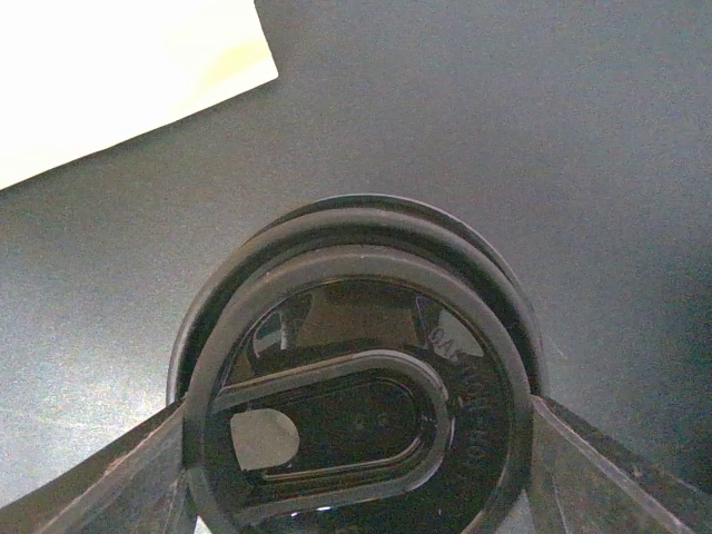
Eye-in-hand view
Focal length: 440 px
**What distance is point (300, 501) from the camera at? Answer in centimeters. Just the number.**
8.4

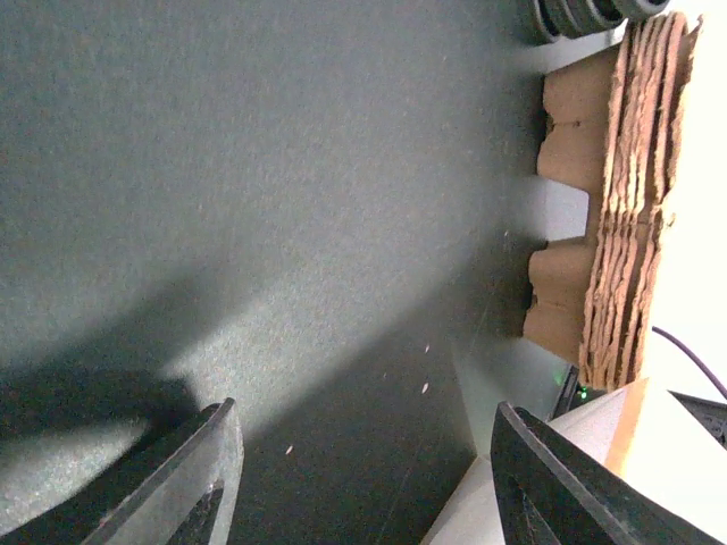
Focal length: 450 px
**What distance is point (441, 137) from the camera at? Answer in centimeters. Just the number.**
16.6

